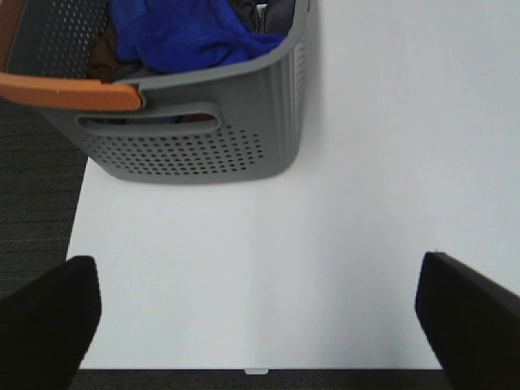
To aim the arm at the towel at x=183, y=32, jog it 80 millimeters to the left and 64 millimeters up.
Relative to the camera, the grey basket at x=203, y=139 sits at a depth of 358 millimeters.
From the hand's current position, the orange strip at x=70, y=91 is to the left.
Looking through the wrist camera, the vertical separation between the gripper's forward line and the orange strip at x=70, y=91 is 27 millimeters up.
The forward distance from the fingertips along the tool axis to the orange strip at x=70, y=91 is 192 millimeters.
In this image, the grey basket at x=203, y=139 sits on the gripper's left.
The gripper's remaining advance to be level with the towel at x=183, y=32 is 387 millimeters.
